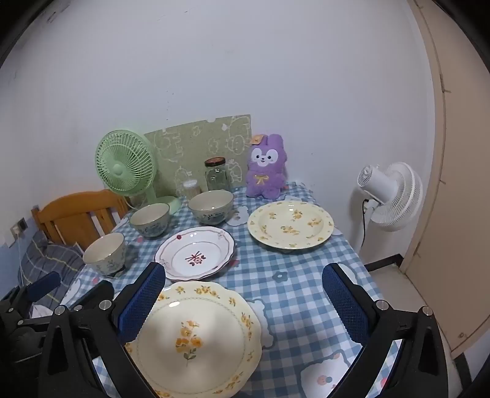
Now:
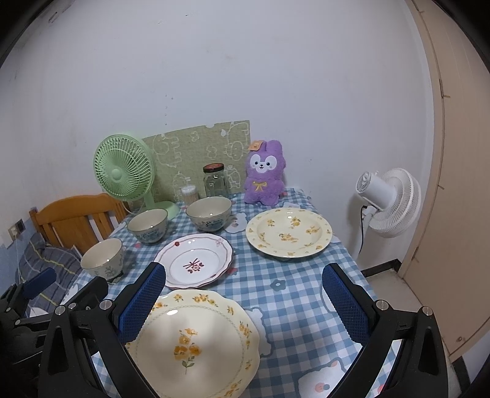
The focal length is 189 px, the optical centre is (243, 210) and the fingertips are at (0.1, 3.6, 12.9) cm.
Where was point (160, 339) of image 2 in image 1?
[162, 331]
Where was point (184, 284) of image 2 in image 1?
[186, 277]
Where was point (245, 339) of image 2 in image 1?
[247, 330]
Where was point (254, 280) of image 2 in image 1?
[256, 272]
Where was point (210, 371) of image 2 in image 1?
[212, 364]
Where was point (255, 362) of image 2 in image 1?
[257, 354]
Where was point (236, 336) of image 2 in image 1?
[238, 328]
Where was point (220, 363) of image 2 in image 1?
[222, 355]
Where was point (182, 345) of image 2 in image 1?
[183, 337]
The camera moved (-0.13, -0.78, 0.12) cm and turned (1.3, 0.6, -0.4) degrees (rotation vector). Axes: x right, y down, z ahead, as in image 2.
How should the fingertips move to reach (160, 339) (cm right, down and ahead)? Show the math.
In image 1: (162, 331)
Lens distortion: too large to triangulate
Depth ≈ 22.9 cm
Right of the camera ≈ -13.2 cm
Down from the camera ≈ 20.6 cm
Offset = (right, down, depth) - fingertips = (-13.2, 20.6, 22.9) - (0.1, 3.6, 12.9) = (-13.3, 17.0, 10.0) cm
Between the fingers? no
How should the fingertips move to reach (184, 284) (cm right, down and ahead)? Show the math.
In image 1: (186, 277)
Lens distortion: small
Without the rotation = (186, 277) rotated by (-1.3, -0.6, 0.4) degrees = (183, 282)
Shift in y = 282 - 284 = -2 px, too small to triangulate
Depth ≈ 31.3 cm
Right of the camera ≈ -10.6 cm
Down from the camera ≈ 13.5 cm
Offset = (right, down, depth) - fingertips = (-10.6, 13.5, 31.3) - (0.1, 3.6, 12.9) = (-10.7, 9.9, 18.4) cm
Between the fingers? no
